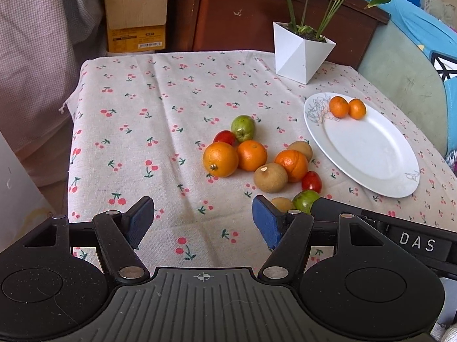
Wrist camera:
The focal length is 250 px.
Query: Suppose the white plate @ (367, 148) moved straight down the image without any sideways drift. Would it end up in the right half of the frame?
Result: Yes.
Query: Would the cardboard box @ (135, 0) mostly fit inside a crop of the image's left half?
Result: Yes.
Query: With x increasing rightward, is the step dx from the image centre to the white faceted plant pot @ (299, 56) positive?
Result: Yes.
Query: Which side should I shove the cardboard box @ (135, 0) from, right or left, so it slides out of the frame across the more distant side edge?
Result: Left.
